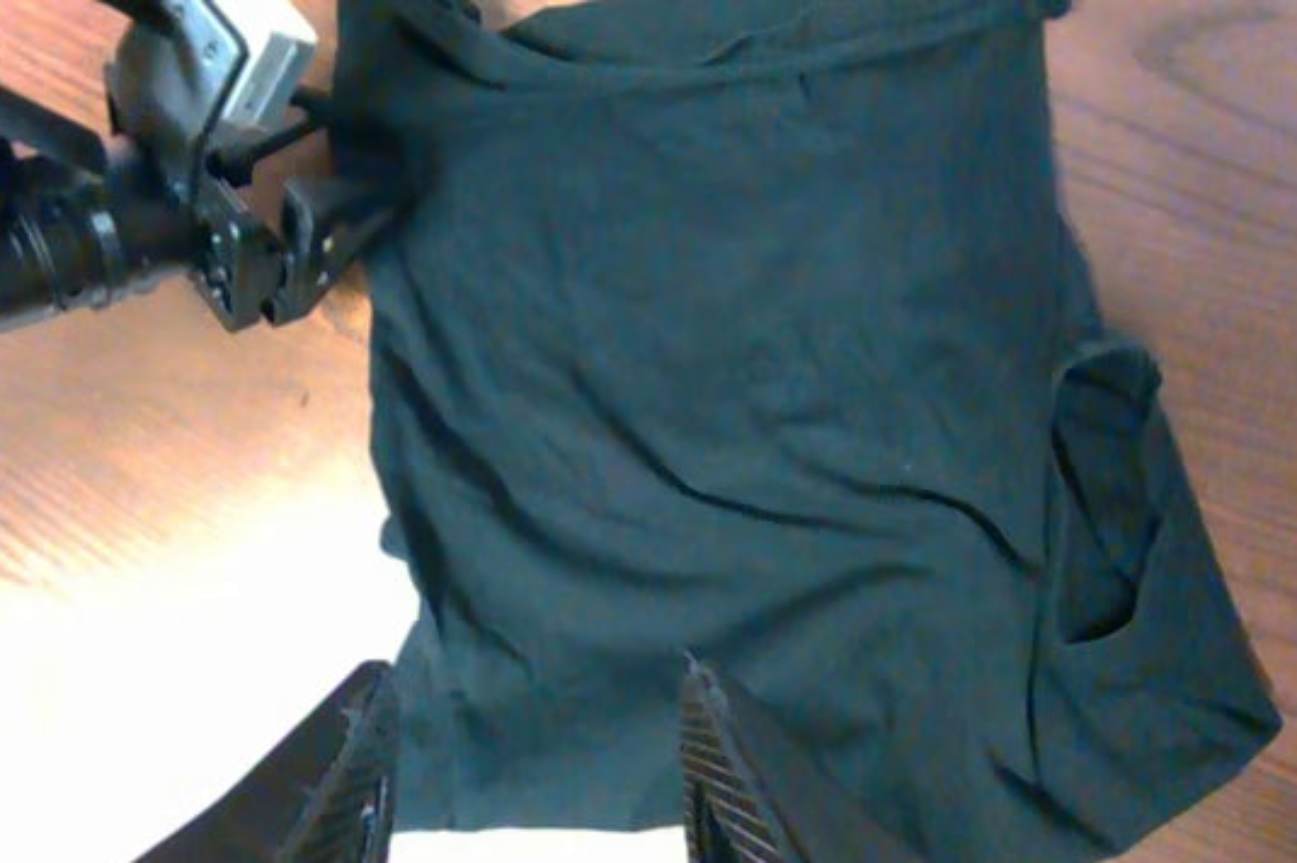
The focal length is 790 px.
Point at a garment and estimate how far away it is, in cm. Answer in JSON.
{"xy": [772, 444], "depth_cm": 33.7}
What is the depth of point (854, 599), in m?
0.324
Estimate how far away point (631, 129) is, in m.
0.365
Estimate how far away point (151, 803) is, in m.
0.370
